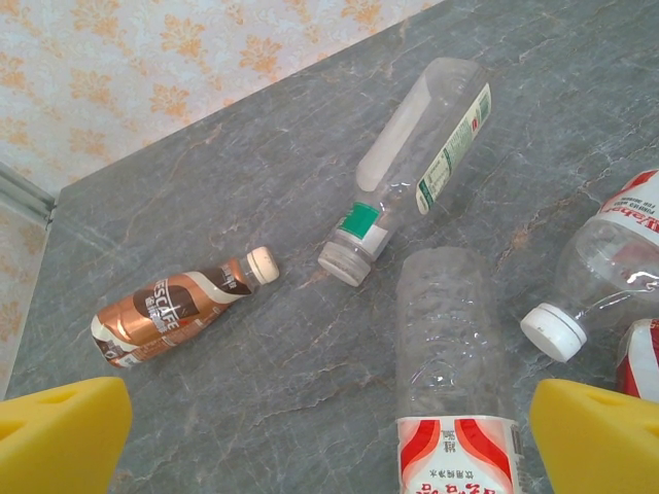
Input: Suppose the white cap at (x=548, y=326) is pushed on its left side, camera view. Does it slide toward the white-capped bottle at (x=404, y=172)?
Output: no
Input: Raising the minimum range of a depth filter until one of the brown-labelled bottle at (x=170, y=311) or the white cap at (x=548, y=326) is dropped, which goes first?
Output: the white cap
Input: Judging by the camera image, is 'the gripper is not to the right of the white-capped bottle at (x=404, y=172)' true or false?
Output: true
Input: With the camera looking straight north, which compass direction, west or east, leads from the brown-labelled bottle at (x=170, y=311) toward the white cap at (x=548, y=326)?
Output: east
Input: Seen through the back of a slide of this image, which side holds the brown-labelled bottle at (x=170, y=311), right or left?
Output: right
